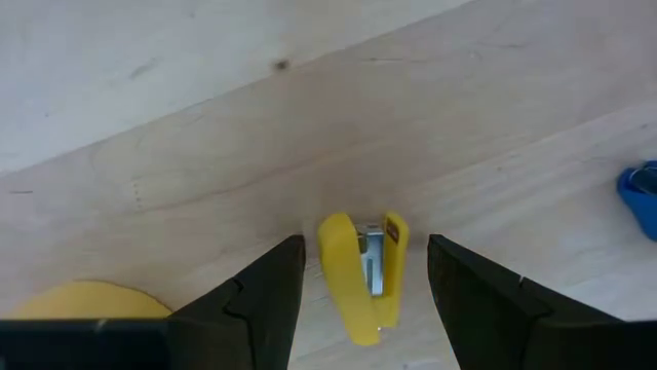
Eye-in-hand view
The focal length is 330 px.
[INFO] the small yellow stapler at pixel [361, 278] vertical offset from gripper line, end-effector frame: Down: 2 millimetres
